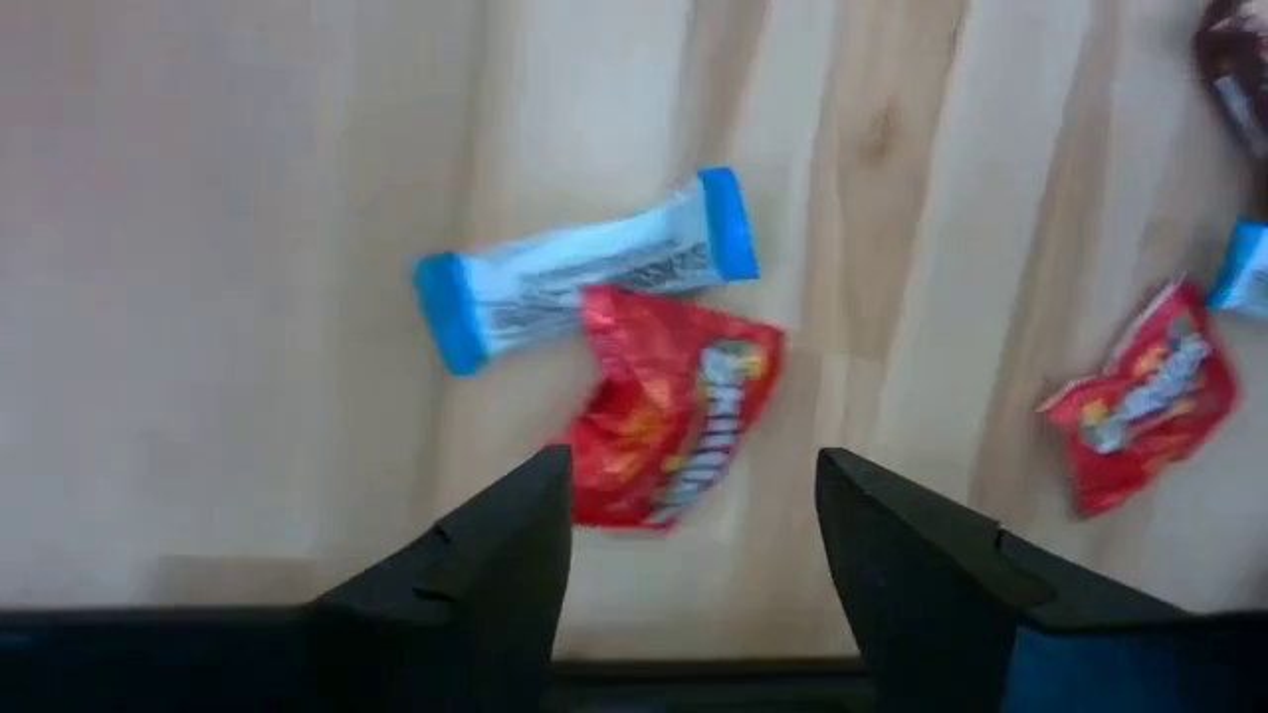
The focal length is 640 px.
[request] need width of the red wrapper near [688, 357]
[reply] 4.9 cm
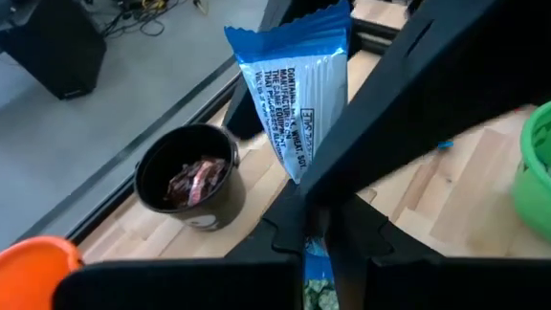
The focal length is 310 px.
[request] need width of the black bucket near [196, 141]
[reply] 15.9 cm
